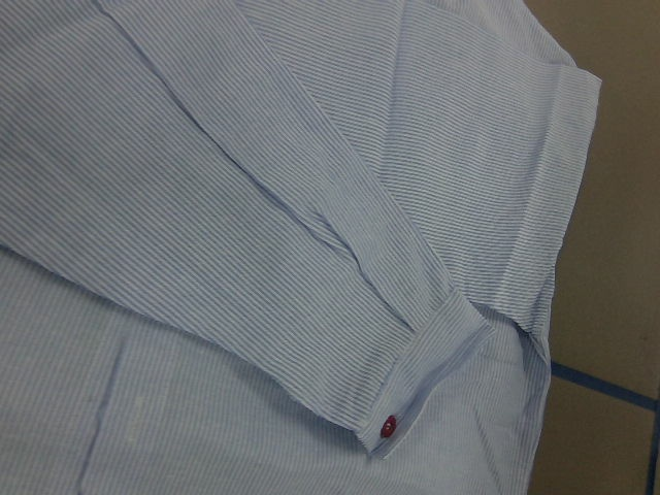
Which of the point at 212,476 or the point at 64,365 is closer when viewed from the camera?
the point at 64,365

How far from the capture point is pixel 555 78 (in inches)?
14.86

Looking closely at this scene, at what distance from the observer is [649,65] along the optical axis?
0.440 metres

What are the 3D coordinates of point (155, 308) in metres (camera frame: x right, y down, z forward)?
(-0.086, 0.029, 0.235)

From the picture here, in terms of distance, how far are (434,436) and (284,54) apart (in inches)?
9.79

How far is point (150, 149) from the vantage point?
9.47 inches

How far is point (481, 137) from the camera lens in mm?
338

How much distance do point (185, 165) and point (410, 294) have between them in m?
0.153

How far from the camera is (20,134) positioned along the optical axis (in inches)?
8.53

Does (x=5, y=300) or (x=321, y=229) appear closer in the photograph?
(x=5, y=300)

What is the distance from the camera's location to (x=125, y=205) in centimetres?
23.4

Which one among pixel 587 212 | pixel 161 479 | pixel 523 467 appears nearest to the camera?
pixel 161 479

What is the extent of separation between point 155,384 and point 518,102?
311 mm

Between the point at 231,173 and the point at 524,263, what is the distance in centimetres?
21.2

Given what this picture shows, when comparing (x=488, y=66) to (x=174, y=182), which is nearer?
(x=174, y=182)

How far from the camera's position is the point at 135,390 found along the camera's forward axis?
0.228m

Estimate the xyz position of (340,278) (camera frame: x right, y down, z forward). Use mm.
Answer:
(6, 17, 280)

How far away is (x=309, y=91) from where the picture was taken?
11.08 inches

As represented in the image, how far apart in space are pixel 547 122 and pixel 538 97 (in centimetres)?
2.0

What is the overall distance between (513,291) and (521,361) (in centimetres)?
5.0

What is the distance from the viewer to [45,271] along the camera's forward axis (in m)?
0.217

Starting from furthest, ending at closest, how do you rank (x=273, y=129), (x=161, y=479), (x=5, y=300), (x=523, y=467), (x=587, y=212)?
(x=587, y=212) → (x=523, y=467) → (x=273, y=129) → (x=161, y=479) → (x=5, y=300)

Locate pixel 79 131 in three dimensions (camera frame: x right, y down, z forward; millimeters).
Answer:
(-119, -56, 227)
